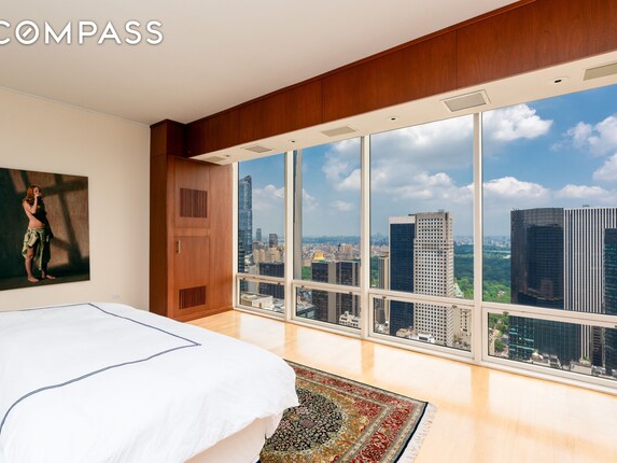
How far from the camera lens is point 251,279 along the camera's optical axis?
5.55m

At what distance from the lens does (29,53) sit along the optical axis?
2.98 m

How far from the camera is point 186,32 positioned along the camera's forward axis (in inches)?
105

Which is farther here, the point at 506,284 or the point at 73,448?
the point at 506,284

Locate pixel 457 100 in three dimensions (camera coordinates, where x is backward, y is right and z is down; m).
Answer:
(-2.76, 1.27, -1.11)

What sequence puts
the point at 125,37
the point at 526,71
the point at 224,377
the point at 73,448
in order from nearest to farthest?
the point at 73,448
the point at 224,377
the point at 526,71
the point at 125,37

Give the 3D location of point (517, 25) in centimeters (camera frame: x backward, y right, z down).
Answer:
(-232, 150, -148)

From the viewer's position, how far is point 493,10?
93.6 inches

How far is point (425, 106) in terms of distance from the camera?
2.87 m

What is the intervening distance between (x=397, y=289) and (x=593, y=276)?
5.99ft

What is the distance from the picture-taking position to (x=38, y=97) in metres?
3.90

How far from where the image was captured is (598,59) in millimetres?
2108

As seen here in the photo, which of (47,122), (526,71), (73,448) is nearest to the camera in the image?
(73,448)

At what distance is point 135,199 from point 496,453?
4988 millimetres

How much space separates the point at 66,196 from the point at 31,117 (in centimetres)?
95

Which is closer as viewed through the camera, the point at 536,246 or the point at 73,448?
the point at 73,448

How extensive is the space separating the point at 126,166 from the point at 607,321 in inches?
227

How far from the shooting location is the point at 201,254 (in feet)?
16.8

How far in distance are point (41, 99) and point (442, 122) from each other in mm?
4719

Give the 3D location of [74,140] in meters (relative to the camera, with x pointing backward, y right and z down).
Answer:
(-4.20, -2.99, -1.16)

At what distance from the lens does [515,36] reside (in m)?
2.33

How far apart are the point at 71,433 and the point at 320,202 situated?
12.8ft

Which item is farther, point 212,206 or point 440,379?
point 212,206
